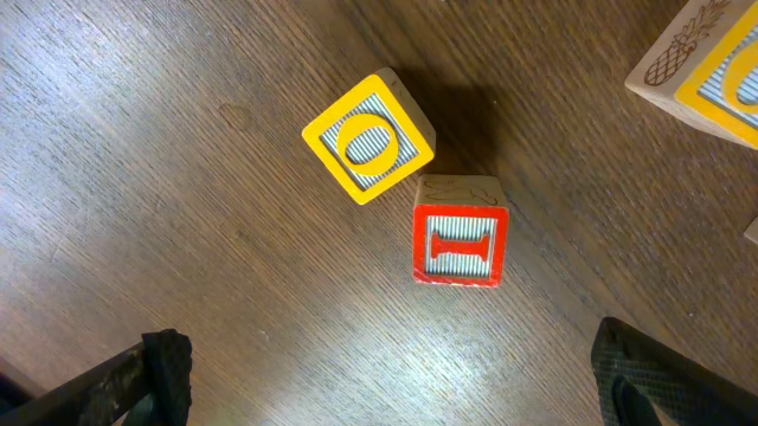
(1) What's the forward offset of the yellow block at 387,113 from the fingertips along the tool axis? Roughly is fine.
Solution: That'd be 4 centimetres.
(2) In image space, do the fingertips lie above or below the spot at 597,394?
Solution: The fingertips appear above the spot at 597,394 in the shot.
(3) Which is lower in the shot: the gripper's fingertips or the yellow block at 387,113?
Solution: The gripper's fingertips are lower in the shot.
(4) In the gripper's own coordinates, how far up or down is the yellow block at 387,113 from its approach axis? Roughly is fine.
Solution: It's 5 centimetres up.
